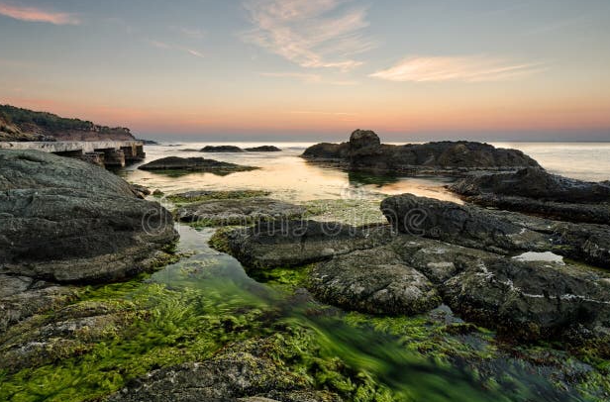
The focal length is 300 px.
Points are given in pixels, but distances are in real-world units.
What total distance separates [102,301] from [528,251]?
43.3 ft

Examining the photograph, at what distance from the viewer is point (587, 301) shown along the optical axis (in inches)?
254

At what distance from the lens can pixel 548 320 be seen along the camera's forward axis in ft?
20.5

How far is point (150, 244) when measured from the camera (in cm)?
994

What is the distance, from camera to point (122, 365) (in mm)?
4662

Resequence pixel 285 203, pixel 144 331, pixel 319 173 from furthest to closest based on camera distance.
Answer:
pixel 319 173, pixel 285 203, pixel 144 331

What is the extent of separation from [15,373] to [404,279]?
7730 mm

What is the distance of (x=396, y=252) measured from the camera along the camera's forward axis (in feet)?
31.2

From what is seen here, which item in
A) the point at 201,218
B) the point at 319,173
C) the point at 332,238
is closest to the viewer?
the point at 332,238

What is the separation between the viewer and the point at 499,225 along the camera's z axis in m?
11.9

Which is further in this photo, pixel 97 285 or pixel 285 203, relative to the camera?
pixel 285 203

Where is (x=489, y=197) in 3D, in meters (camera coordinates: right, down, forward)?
(13.88, -0.20, 23.35)

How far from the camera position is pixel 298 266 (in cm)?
945

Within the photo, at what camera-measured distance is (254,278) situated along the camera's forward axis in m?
8.67

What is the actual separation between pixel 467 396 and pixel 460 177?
42589 mm

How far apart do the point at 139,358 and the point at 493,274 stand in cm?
775

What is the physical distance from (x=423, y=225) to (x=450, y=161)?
5172 centimetres

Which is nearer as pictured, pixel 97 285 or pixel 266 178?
pixel 97 285

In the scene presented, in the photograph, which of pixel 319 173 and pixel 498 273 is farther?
pixel 319 173

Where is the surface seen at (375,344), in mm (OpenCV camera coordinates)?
(1401, 2884, 6005)

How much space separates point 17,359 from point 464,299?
866 centimetres

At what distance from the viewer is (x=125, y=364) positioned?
4687mm

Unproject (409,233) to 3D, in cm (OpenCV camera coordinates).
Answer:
(396, 126, 1163)
